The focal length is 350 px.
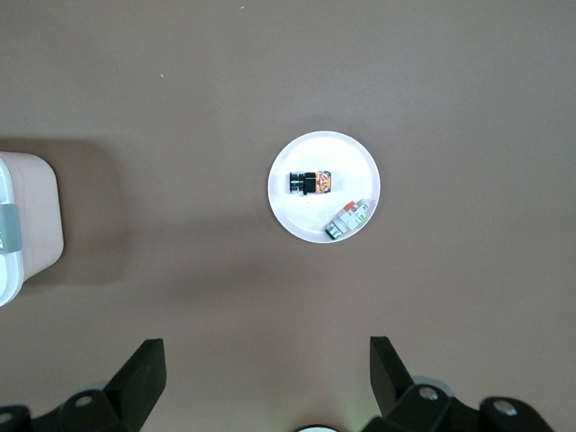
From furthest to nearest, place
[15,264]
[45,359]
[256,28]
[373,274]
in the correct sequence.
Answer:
[45,359]
[373,274]
[256,28]
[15,264]

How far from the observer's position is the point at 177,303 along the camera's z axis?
24.87 inches

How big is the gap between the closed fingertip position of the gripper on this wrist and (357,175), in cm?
45.7

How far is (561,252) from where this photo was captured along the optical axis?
0.600 meters

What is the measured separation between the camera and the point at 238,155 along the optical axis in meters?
0.585

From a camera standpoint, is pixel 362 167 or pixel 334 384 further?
pixel 334 384

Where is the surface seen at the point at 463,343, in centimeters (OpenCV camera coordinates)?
(31.7, 23.1, 63.4)

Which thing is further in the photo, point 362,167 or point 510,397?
point 510,397

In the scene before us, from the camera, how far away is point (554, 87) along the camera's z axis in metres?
0.554

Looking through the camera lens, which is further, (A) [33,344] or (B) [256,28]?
(A) [33,344]

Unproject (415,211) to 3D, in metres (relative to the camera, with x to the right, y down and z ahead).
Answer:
(0.214, -0.009, 0.594)

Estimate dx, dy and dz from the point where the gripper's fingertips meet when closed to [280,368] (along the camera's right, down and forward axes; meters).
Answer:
(-0.007, 0.223, 0.486)

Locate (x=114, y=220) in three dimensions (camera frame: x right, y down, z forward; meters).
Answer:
(-0.307, 0.005, 0.607)

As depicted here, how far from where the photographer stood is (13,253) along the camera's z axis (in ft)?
1.509

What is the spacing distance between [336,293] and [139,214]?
37.4cm

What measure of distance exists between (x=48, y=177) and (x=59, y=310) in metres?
0.249

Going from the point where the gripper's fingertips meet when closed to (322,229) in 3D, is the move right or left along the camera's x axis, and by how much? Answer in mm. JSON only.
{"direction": "right", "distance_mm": 67}

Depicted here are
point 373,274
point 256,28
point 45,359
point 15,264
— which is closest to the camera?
point 15,264

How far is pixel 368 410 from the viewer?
662mm

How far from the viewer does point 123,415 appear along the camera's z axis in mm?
114

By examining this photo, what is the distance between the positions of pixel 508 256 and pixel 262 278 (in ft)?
1.419

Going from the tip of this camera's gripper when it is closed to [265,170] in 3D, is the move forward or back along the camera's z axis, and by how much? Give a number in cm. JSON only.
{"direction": "forward", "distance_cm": 42.5}

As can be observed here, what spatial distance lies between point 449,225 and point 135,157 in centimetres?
54.9

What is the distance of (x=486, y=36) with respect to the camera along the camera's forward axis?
1.782 feet

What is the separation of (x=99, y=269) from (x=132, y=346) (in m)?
0.157

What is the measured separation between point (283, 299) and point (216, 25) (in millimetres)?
470

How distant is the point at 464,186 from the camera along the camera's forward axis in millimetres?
585
